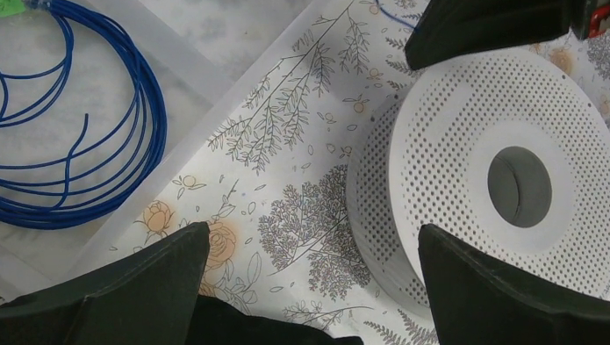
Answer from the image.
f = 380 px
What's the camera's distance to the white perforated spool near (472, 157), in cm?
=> 23.5 centimeters
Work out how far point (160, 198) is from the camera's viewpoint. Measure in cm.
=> 24.3 centimeters
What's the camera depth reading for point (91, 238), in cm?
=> 22.2 centimeters
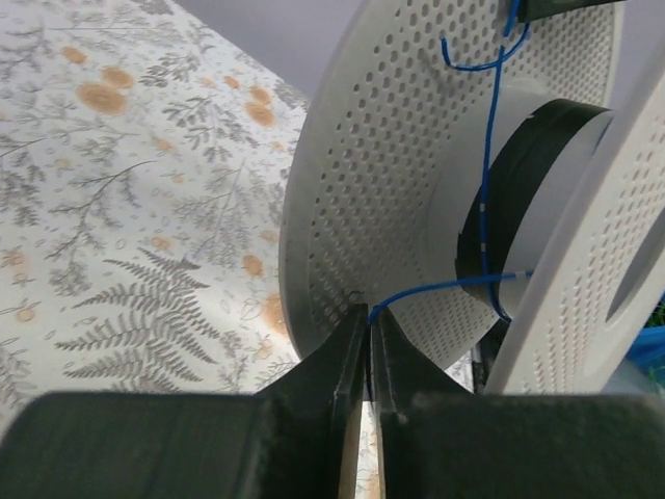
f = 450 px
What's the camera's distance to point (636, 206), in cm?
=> 9.0 centimeters
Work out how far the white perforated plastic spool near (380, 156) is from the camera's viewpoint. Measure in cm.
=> 12.8 centimeters
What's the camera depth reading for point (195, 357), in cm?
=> 34.0 centimeters
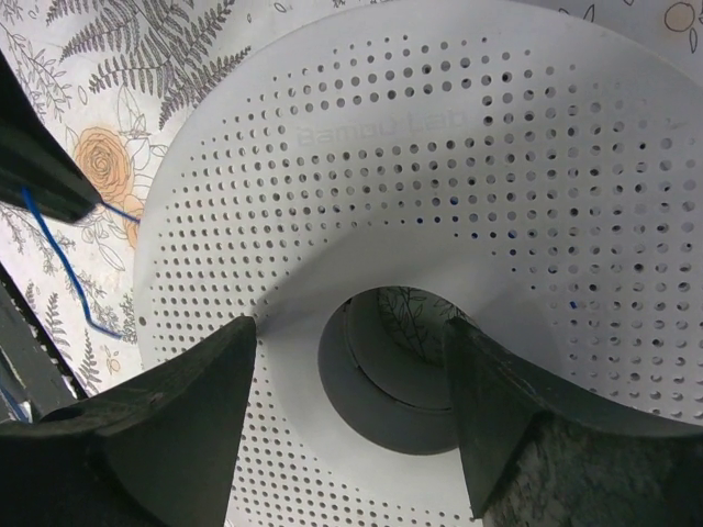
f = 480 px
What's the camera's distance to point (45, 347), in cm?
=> 30.0 centimeters
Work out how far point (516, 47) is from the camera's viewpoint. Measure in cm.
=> 10.9 centimeters
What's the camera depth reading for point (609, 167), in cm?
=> 10.8 centimeters
